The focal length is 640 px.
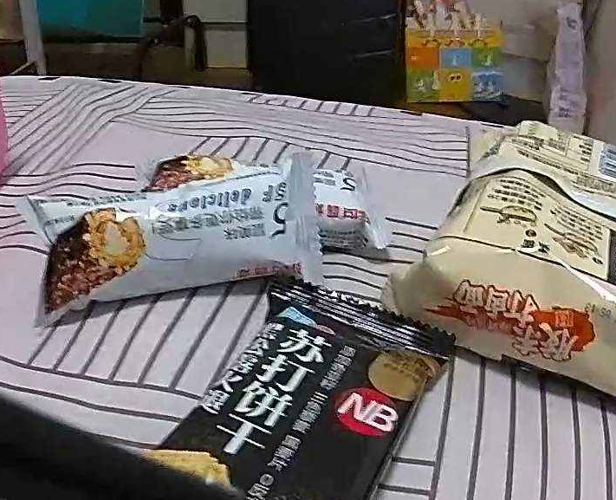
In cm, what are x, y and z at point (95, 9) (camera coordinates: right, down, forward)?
(-44.6, -55.7, 133.2)

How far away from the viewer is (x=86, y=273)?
8.05 inches

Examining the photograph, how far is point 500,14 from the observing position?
157.6 cm

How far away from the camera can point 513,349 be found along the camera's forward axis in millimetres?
196

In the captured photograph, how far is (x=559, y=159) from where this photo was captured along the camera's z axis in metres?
0.252

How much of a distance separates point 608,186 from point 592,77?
1.447 m

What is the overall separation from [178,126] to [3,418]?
335 millimetres

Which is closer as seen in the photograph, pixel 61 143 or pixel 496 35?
pixel 61 143

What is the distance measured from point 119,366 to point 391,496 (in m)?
0.094

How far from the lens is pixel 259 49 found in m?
1.486

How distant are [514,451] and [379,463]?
50mm

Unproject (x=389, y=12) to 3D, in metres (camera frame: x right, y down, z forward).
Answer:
(0.198, -0.547, 1.410)

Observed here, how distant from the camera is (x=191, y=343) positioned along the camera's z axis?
0.207 m

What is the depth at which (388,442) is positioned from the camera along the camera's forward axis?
160 mm

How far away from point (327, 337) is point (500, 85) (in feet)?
5.190

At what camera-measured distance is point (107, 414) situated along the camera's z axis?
181 millimetres

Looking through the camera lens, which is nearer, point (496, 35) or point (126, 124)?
point (126, 124)

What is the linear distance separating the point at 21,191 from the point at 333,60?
50.18 inches

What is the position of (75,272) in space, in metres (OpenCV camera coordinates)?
(-0.076, 0.006, 0.204)

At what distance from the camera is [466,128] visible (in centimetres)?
39.4

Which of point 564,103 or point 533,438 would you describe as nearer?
point 533,438

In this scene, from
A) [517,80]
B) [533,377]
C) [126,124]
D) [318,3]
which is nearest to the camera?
[533,377]

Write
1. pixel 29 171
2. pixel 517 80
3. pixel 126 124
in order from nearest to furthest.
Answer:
1. pixel 29 171
2. pixel 126 124
3. pixel 517 80
